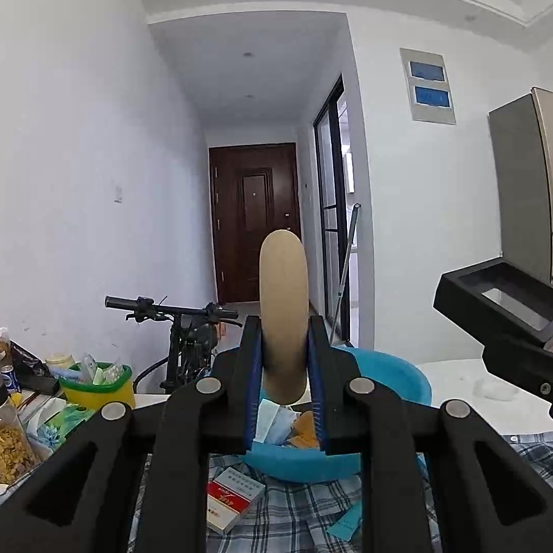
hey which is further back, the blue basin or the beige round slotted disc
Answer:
The blue basin.
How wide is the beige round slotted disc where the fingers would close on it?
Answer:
0.7in.
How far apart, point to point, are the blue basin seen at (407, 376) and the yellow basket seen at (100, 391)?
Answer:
20.0in.
